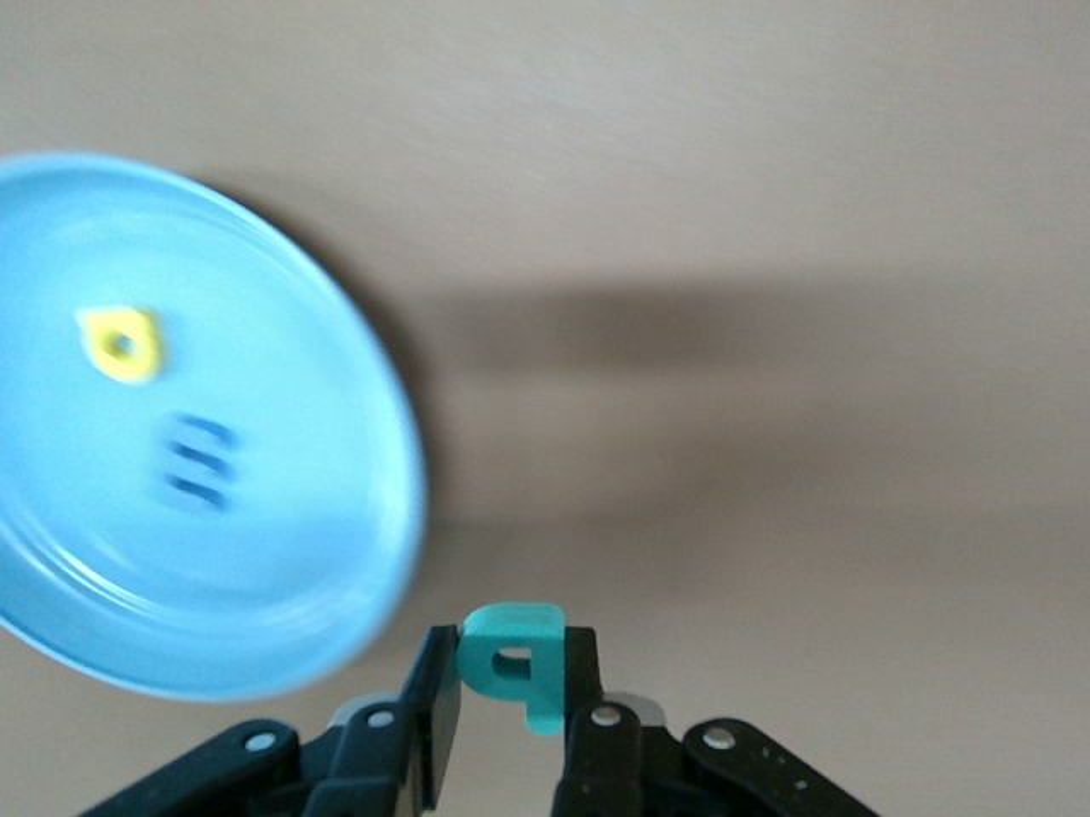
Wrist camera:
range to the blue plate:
9.7 inches
